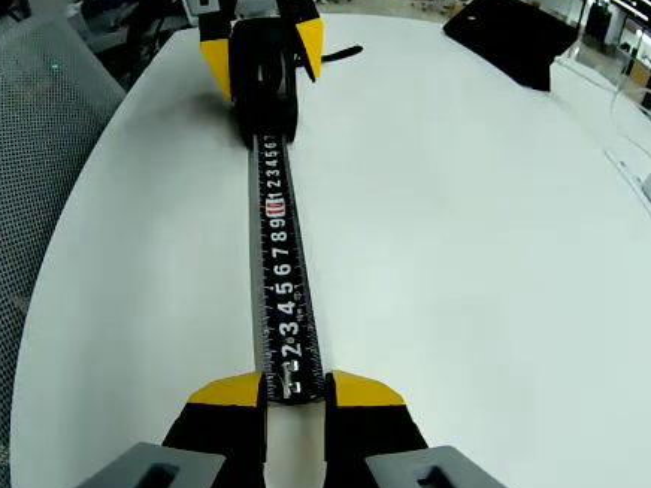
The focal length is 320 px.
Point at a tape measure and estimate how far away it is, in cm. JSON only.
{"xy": [291, 367], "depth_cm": 11.8}
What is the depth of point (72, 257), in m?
0.167
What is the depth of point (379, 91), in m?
0.283
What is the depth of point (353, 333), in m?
0.139
